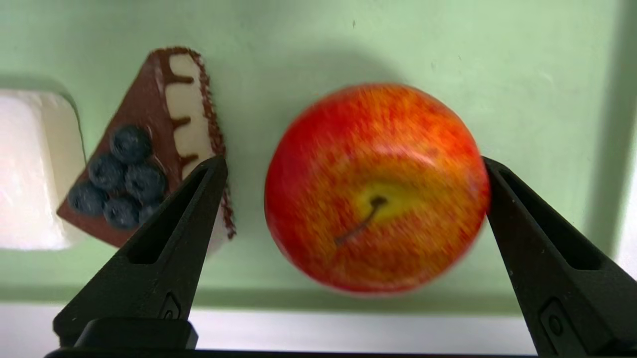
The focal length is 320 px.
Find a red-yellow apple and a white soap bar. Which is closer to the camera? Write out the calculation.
Red-yellow apple: at (376, 180), depth ≈ 8.7 cm
White soap bar: at (41, 138), depth ≈ 15.7 cm
Comparison: 8.7 < 15.7
Answer: red-yellow apple
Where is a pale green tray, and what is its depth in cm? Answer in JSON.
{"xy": [525, 62], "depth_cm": 14.1}
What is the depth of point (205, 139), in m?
0.150
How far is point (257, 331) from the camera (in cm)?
20.1
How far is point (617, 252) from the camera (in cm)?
15.7
